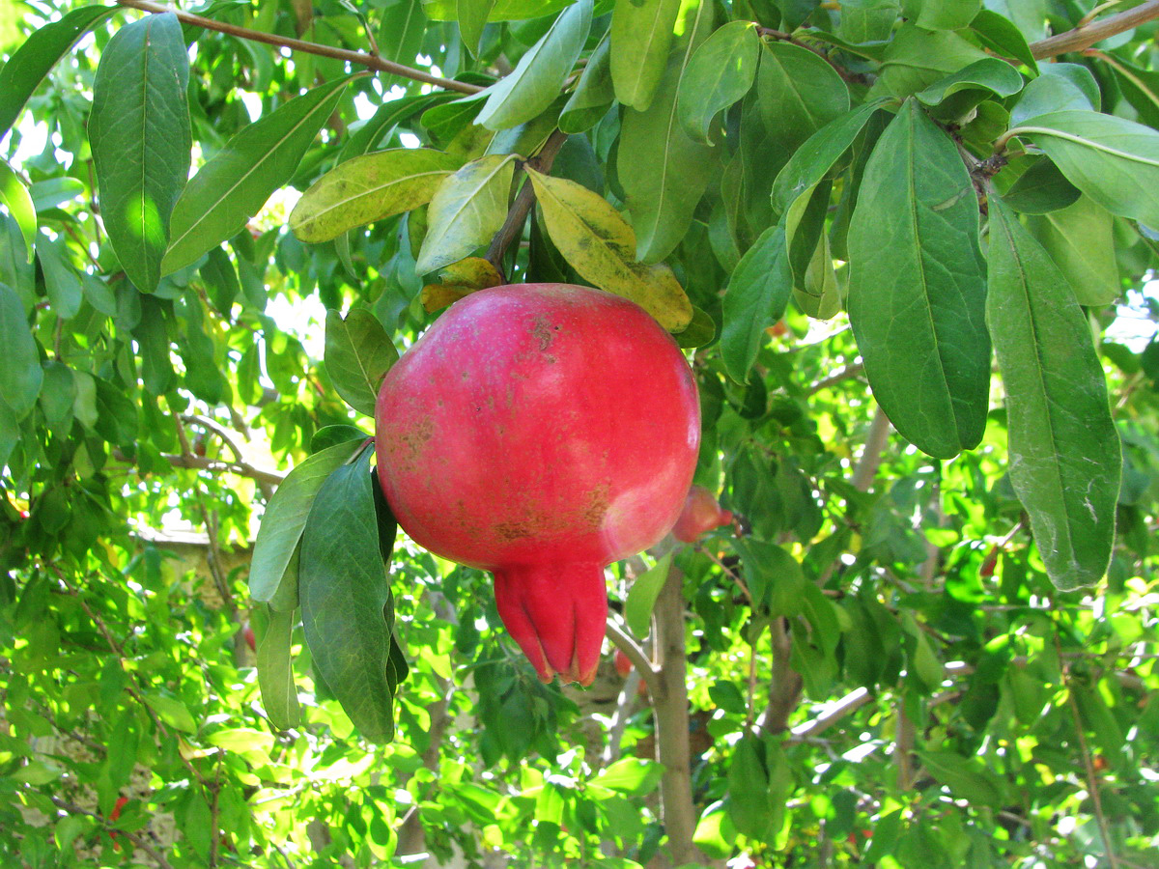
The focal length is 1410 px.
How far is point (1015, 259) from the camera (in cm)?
30.9
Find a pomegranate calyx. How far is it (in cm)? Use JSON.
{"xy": [555, 616], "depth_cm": 36.4}
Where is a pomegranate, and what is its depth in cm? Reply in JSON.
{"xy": [539, 451], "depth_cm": 33.4}
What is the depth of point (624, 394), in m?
0.34
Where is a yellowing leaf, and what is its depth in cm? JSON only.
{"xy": [369, 191], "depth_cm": 38.2}
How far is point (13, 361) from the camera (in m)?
0.52
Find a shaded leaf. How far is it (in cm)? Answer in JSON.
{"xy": [1053, 405], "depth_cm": 30.4}
